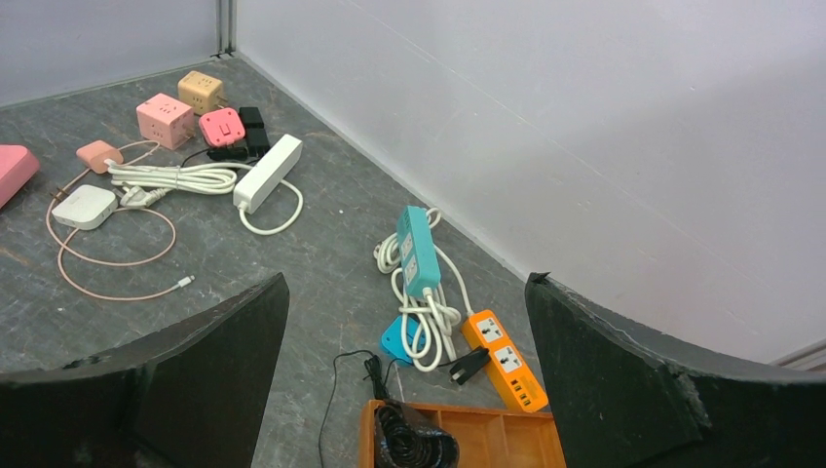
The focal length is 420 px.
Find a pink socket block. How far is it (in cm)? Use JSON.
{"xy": [165, 114], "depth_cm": 66.5}
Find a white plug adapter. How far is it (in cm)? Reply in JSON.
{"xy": [259, 182], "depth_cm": 64.6}
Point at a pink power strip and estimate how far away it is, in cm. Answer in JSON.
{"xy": [18, 161], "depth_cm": 54.7}
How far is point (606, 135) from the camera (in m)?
0.595
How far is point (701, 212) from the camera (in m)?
0.570
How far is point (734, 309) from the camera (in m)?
0.602
